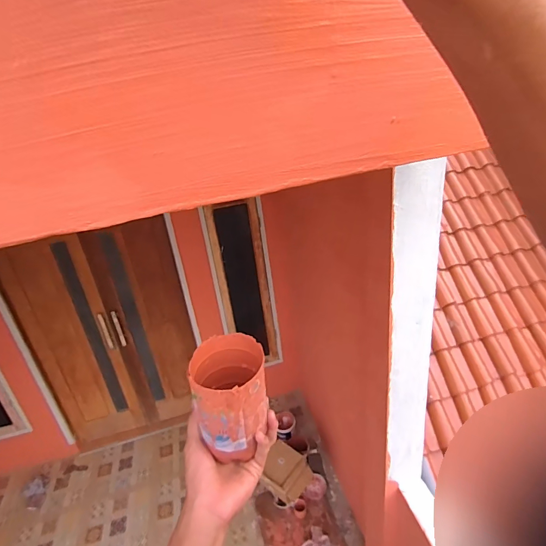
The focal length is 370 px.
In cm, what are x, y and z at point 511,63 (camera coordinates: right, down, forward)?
(8.1, -7.1, 11.9)

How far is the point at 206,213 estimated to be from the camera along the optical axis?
8.774ft

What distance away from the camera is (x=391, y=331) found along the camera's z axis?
137.0cm

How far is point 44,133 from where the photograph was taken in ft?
0.704

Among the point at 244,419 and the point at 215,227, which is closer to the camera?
the point at 244,419

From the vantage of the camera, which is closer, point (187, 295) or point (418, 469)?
point (418, 469)

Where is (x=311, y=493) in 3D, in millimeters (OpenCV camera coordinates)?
(258, 1457, 2566)

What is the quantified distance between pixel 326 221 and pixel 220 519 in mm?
2578

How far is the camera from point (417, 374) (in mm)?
1470

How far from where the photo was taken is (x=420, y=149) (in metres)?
0.273

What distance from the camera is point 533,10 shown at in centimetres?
10.7

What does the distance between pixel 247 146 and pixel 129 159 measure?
7.6 cm

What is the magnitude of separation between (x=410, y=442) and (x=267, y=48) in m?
1.729

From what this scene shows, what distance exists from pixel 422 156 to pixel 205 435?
38.0 cm

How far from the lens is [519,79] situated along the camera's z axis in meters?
0.122

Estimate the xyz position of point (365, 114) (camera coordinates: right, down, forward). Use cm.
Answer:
(6.5, -11.3, 25.2)

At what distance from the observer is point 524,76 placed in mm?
121

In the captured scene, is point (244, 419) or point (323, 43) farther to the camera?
point (244, 419)

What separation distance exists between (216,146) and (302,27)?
0.294 ft

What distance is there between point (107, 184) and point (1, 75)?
3.01 inches

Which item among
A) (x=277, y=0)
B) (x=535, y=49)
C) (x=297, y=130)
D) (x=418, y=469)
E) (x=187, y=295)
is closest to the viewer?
(x=535, y=49)

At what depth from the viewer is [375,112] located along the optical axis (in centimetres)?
25.3

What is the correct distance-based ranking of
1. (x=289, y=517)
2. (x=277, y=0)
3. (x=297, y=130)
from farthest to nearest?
(x=289, y=517)
(x=297, y=130)
(x=277, y=0)
